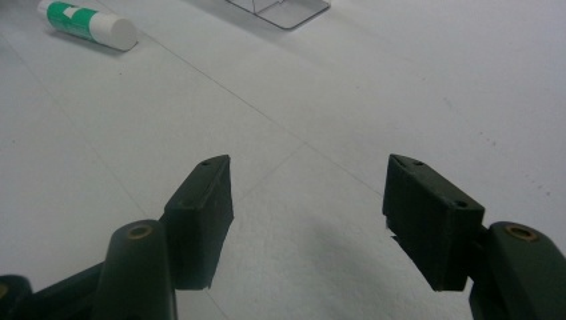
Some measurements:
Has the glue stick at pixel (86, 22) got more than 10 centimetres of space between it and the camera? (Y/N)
Y
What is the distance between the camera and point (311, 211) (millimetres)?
roughly 152 millimetres
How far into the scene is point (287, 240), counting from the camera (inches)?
roughly 6 inches
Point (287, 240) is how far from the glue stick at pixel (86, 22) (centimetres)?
roughly 24 centimetres
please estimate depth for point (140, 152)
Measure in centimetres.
roughly 18 centimetres
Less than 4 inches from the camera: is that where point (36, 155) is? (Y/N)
N
